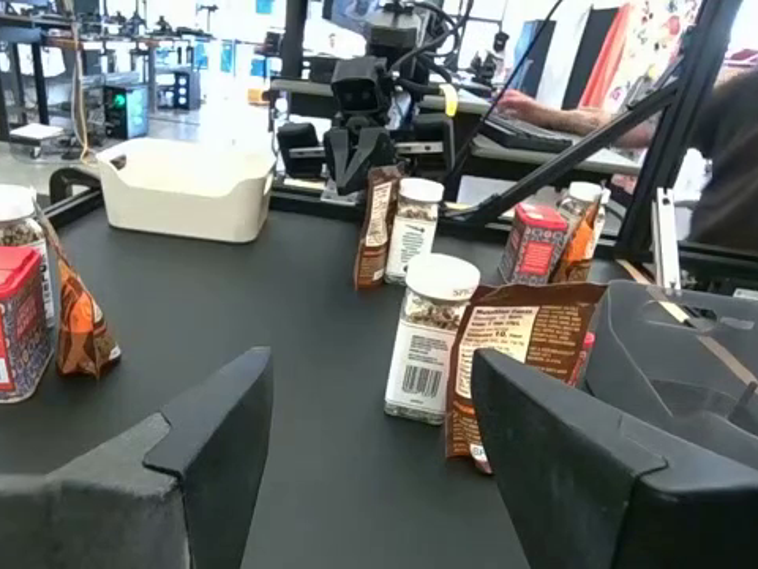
To widen the gap between the brown packet located at [555, 335] and the seasoning jar located at [428, 342] by moving only the brown packet located at [555, 335], should it be shoved left or right in the image? Return JSON. Answer: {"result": "right"}
If the gripper sweeps from the far left of the camera view to the far right, does it pass the seasoning jar located at [428, 342] before or after passing its current position? Return JSON. Answer: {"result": "after"}
